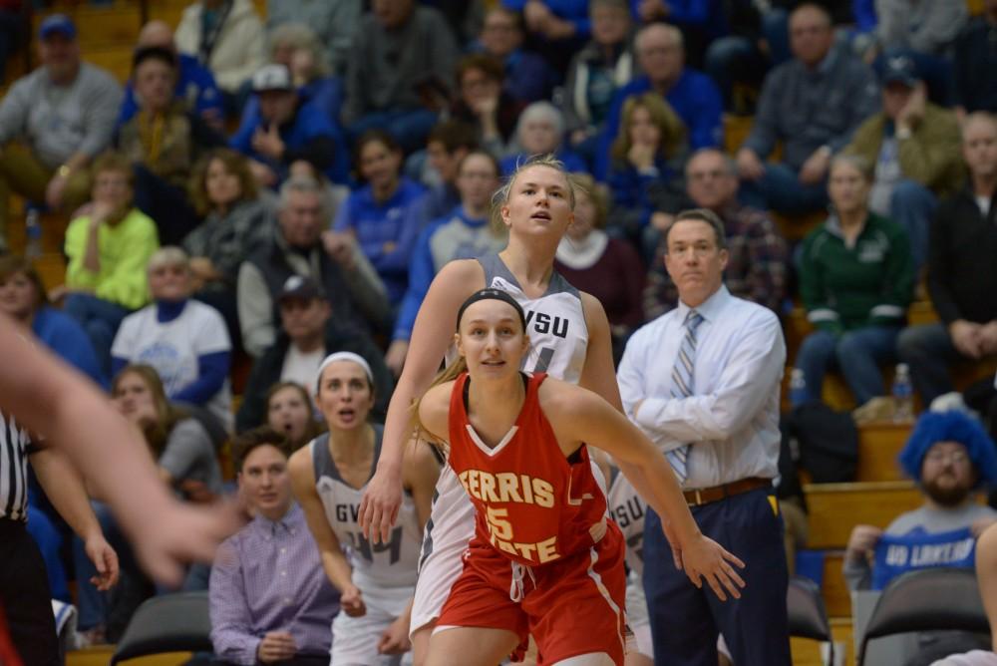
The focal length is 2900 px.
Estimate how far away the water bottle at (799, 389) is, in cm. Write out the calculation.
Edge pixels: (794, 367), (800, 405)
Physical size: about 21.3 cm
Size in the image = sqrt((800 - 794)^2 + (405 - 367)^2) = 38 px
Distance = focal length * physical size / size in the image = 2900 * 21.3 / 38 = 1625.5 cm
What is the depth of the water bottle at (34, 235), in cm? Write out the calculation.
Edge pixels: (33, 206), (33, 259)
Physical size: about 40.5 cm
Size in the image = 259 - 206 = 53 px
Distance = focal length * physical size / size in the image = 2900 * 40.5 / 53 = 2216.0 cm
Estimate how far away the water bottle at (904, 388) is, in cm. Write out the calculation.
Edge pixels: (900, 363), (905, 421)
Physical size: about 32.0 cm
Size in the image = sqrt((905 - 900)^2 + (421 - 363)^2) = 58 px
Distance = focal length * physical size / size in the image = 2900 * 32.0 / 58 = 1600.0 cm
